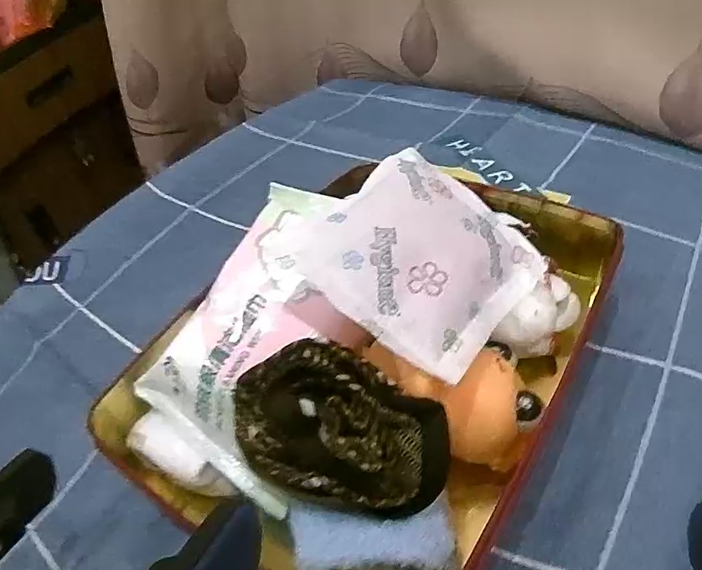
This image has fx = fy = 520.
pixel x=471, y=376 observed depth (centimeters) ... 18
pixel x=487, y=68 depth estimate (centimeters) ... 48
depth to pixel x=33, y=305 (centimeters) ... 37
front-most of pixel x=426, y=382, pixel x=265, y=176 ... pixel x=426, y=382
farther from lens, pixel x=458, y=44 or pixel x=179, y=33 ... pixel x=179, y=33
